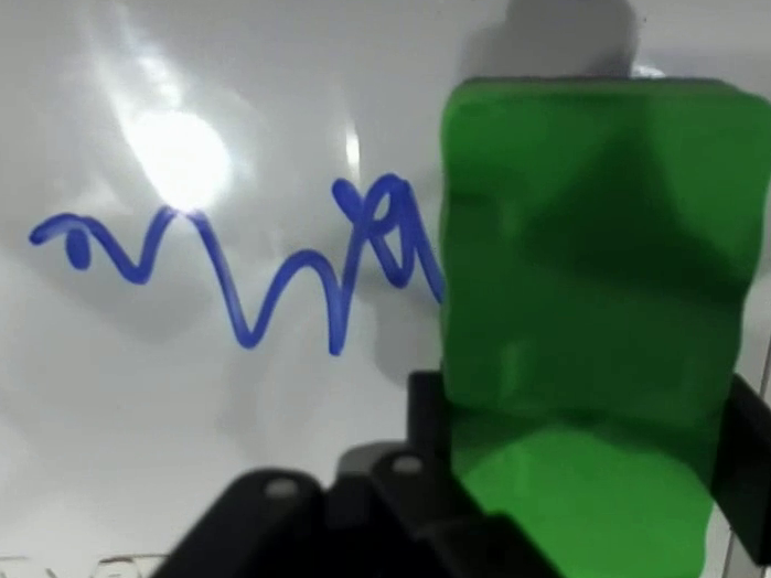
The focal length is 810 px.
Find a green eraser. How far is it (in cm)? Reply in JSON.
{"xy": [610, 173], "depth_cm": 14.2}
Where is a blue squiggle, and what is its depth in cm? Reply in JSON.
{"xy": [360, 206], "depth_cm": 21.0}
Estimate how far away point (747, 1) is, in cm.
18.7
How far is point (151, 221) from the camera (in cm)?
21.2
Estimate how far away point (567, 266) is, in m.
0.15
